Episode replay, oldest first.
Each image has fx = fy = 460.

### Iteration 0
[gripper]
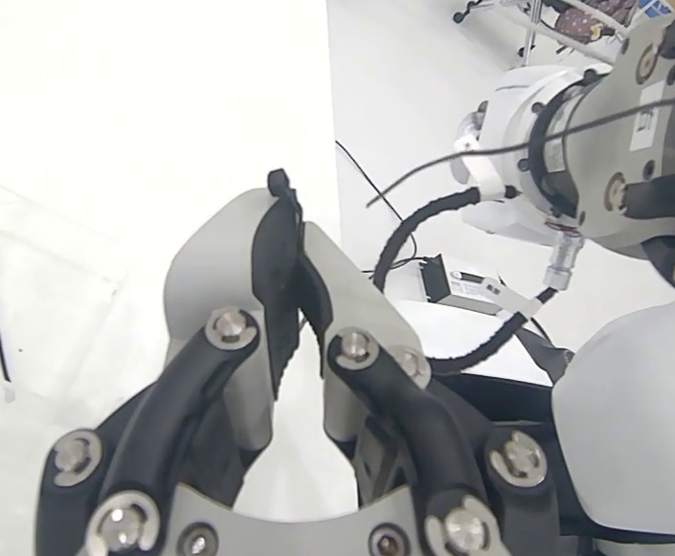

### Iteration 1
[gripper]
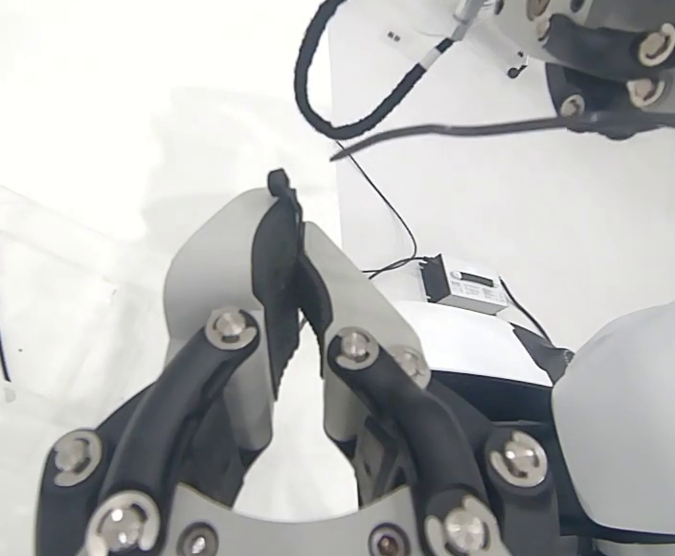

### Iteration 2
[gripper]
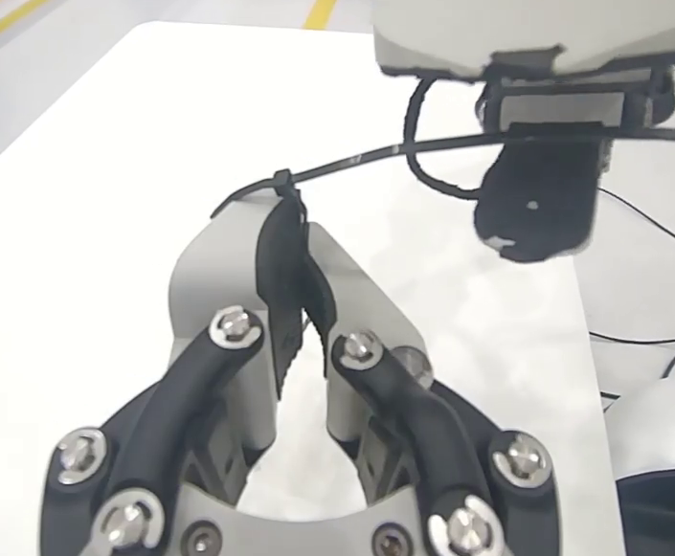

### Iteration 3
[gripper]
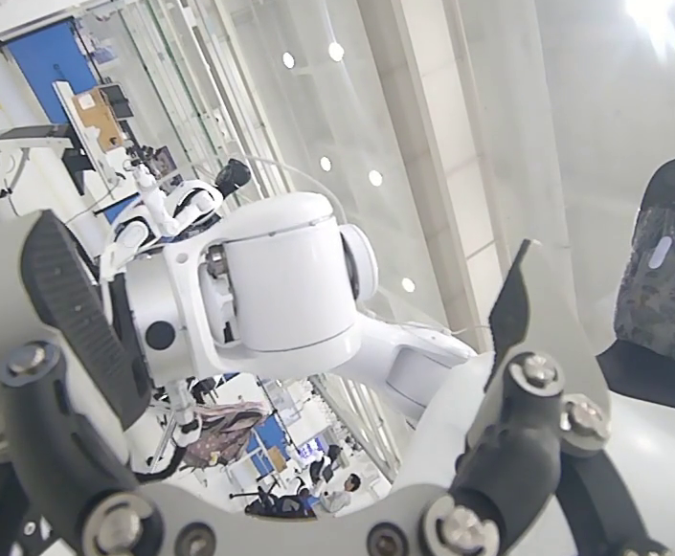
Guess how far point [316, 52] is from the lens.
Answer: 6243 millimeters.
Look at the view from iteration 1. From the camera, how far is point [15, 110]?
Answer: 286 millimeters.
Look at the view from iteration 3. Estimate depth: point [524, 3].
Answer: 4511 millimeters.
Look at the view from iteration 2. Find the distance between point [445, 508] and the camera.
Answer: 68 millimeters.
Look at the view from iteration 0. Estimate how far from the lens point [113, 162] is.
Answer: 315 millimeters.
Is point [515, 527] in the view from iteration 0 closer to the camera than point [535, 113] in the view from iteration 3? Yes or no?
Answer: Yes.
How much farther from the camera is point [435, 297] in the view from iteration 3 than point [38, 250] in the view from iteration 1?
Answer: 6932 millimeters.
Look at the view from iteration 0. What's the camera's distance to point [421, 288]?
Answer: 1369 millimeters.
